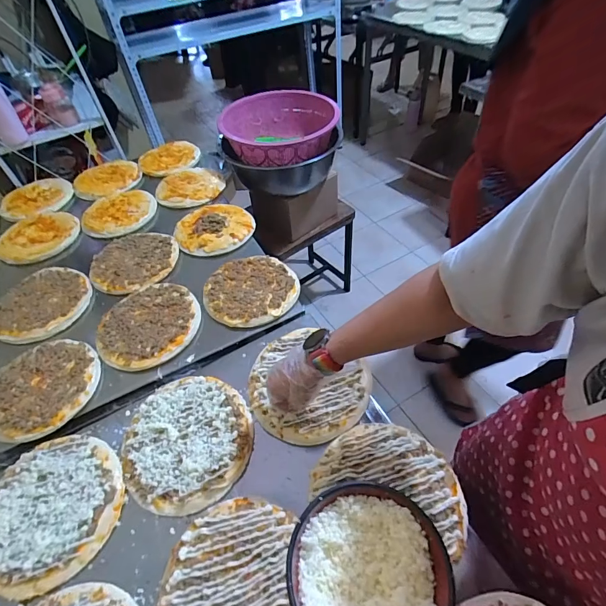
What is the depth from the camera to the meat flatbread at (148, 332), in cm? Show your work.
Edges: (97, 326), (199, 326)
Real size across the line of sight ≈ 21.0 cm
Size in the image = 199 - 97 = 102 px
Focal length ≈ 370 px
Depth = focal length × real size / size in the image = 370 × 21.0 / 102 = 76.2 cm
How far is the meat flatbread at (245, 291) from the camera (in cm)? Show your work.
Edges: (202, 292), (300, 291)
Real size across the line of sight ≈ 21.0 cm
Size in the image = √((300 - 202)² + (292 - 291)²) = 98 px
Depth = focal length × real size / size in the image = 370 × 21.0 / 98 = 79.3 cm
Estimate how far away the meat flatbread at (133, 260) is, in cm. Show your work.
Edges: (89, 279), (178, 245)
Real size across the line of sight ≈ 23.1 cm
Size in the image = √((178 - 89)² + (279 - 245)²) = 95 px
Depth = focal length × real size / size in the image = 370 × 23.1 / 95 = 90.0 cm
